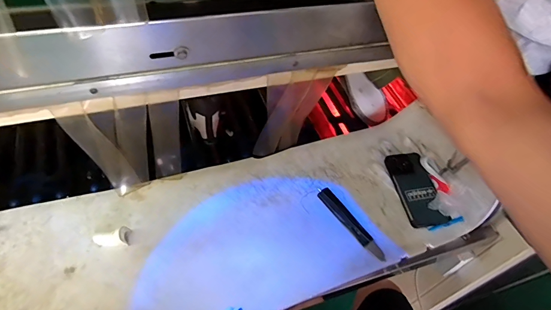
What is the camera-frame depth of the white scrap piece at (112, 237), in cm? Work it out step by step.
Edge pixels: (92, 236), (130, 233)
Physical size across the view: about 6.5 cm
Size in the image = sqrt((130 - 92)^2 + (236 - 233)^2) = 38 px
Focal length: about 350 px
Distance from the camera = focal length * physical size / size in the image = 350 * 6.5 / 38 = 59.9 cm
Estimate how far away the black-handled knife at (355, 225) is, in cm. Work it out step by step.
Edge pixels: (321, 190), (384, 261)
Physical size across the view: about 17.9 cm
Size in the image = sqrt((384 - 321)^2 + (261 - 190)^2) = 95 px
Distance from the camera = focal length * physical size / size in the image = 350 * 17.9 / 95 = 65.9 cm
